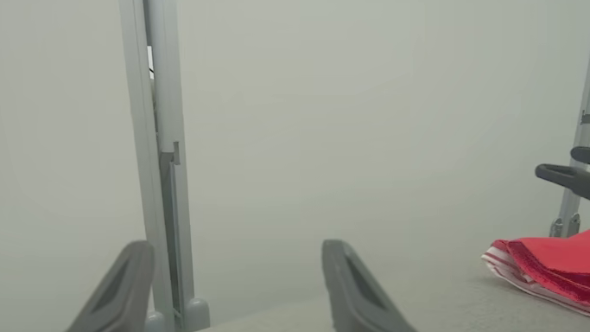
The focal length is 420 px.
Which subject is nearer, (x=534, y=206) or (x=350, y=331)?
(x=350, y=331)

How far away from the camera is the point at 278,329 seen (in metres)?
0.36

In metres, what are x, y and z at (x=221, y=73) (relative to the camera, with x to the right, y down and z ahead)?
(-0.108, -0.134, 0.633)

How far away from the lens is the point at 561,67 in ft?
3.31

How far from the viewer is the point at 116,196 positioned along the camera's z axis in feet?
1.87

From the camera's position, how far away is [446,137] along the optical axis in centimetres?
87.8

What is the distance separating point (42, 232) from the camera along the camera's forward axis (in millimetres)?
522

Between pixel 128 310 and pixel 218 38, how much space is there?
591 millimetres

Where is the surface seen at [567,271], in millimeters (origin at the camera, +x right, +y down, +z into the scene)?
(251, 99, 406)

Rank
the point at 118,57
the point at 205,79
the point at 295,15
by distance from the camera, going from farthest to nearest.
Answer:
the point at 295,15 → the point at 205,79 → the point at 118,57

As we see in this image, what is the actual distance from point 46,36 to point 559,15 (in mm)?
980

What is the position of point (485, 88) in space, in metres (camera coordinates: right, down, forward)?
(0.374, -0.148, 0.907)

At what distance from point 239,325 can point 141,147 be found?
0.32 m

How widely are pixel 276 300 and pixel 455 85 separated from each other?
20.81 inches

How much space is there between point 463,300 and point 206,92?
1.415 feet

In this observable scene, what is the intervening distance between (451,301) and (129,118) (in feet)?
1.48

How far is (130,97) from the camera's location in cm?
56.7

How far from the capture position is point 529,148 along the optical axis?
3.310 feet

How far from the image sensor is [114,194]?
22.37 inches

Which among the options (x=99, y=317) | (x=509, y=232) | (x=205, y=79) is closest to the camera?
(x=99, y=317)

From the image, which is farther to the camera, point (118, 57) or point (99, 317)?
point (118, 57)

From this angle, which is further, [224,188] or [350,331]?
[224,188]

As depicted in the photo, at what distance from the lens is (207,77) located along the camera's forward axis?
24.57 inches
